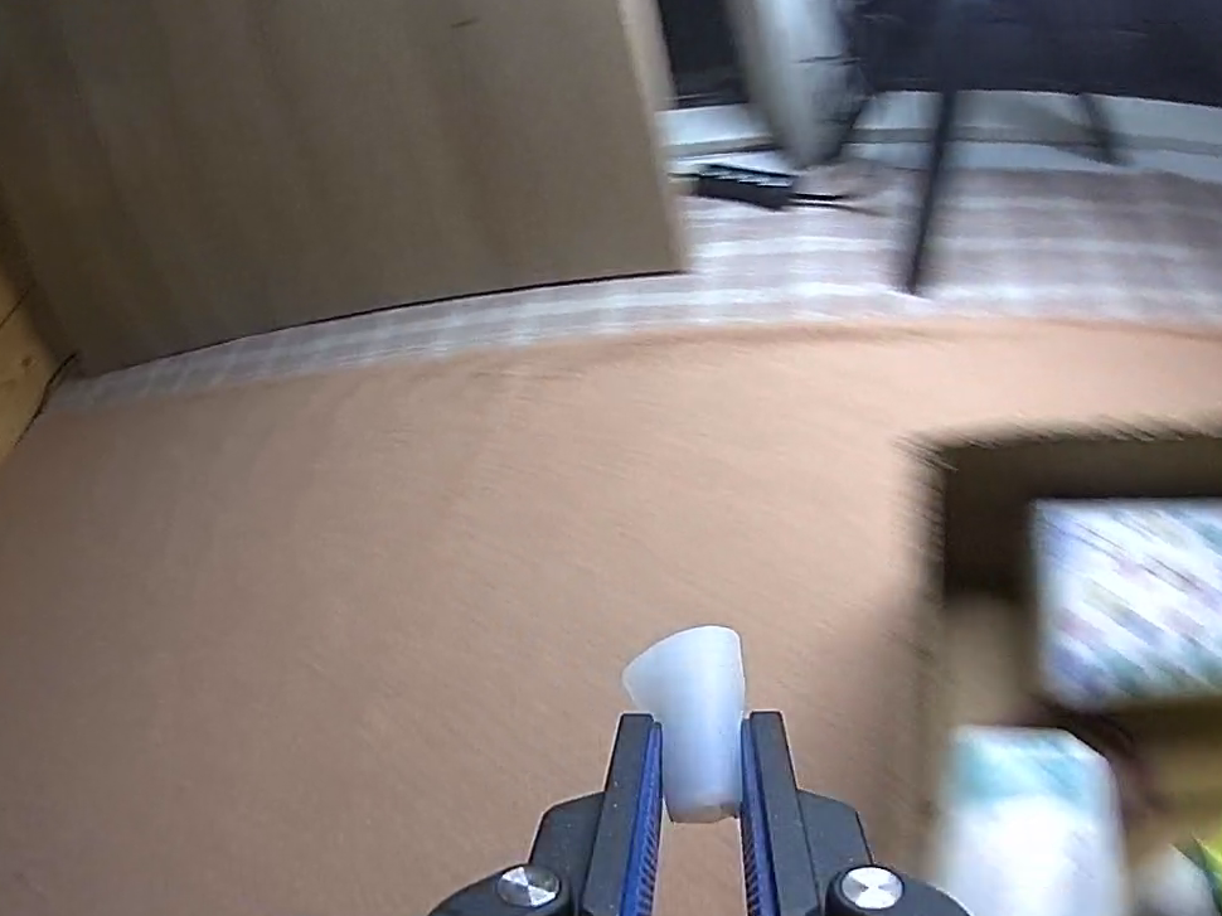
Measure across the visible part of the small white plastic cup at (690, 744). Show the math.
Actual size ≈ 3.2 cm
Endpoints: (679, 632), (699, 823)
Size in pixels = √((699 − 679)² + (823 − 632)²) = 192 px
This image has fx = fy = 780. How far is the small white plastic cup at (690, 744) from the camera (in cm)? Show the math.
Depth = focal length × actual size ÷ size in pixels = 780 × 3.2 ÷ 192 = 13.0 cm
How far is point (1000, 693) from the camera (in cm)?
19.3
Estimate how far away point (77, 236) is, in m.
0.389
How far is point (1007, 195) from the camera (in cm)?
33.8
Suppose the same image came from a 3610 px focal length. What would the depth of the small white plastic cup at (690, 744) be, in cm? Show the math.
Depth = focal length × actual size ÷ size in pixels = 3610 × 3.2 ÷ 192 = 60.2 cm
